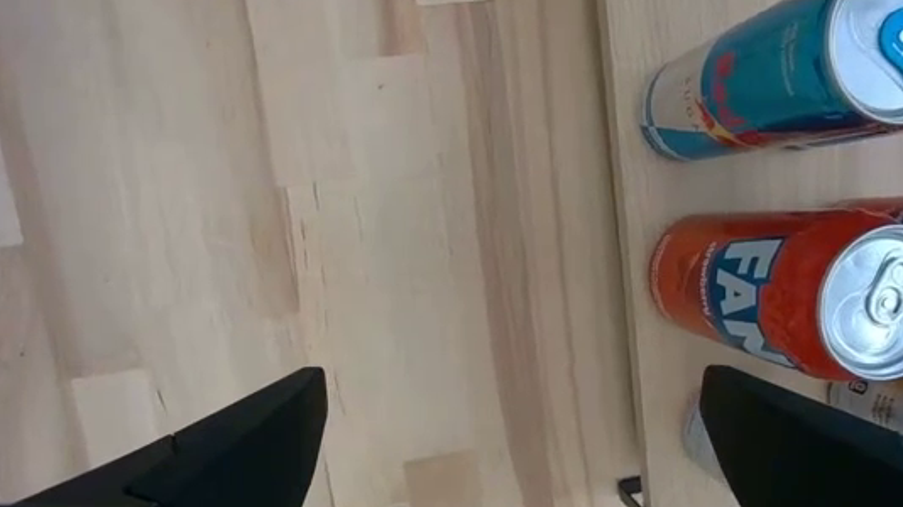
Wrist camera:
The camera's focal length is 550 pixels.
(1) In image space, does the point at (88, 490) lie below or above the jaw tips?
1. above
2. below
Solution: 2
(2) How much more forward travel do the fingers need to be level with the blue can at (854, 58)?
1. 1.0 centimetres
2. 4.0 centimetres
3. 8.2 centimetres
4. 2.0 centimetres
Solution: 3
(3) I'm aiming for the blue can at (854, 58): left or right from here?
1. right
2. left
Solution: 1
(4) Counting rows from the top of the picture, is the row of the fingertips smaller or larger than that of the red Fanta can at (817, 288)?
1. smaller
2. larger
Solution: 2
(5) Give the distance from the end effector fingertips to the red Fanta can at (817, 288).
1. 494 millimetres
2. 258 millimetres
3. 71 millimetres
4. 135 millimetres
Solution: 4
